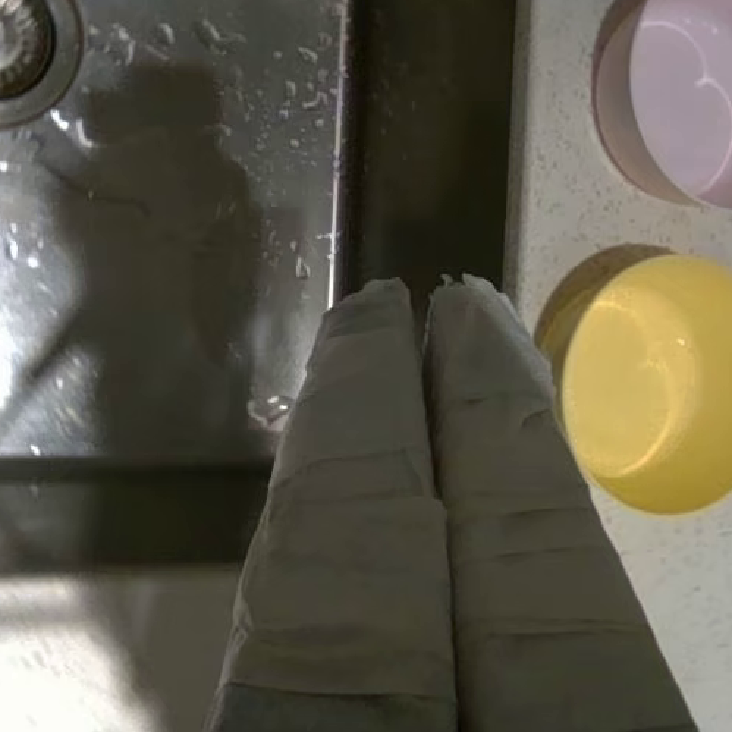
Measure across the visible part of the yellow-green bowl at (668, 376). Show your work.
True span ≈ 11.9 cm
Edges: (623, 270), (719, 497)
Apparent span = √((719 − 623)² + (497 − 270)²) = 246 px
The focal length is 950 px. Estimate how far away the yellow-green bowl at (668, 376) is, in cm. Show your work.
Depth = focal length × true span ÷ apparent span = 950 × 11.9 ÷ 246 = 46.0 cm
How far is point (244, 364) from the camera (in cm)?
62.4
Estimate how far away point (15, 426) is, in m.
0.582
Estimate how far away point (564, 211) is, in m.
0.454
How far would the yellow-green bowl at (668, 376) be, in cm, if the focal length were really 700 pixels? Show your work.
Depth = focal length × true span ÷ apparent span = 700 × 11.9 ÷ 246 = 33.9 cm
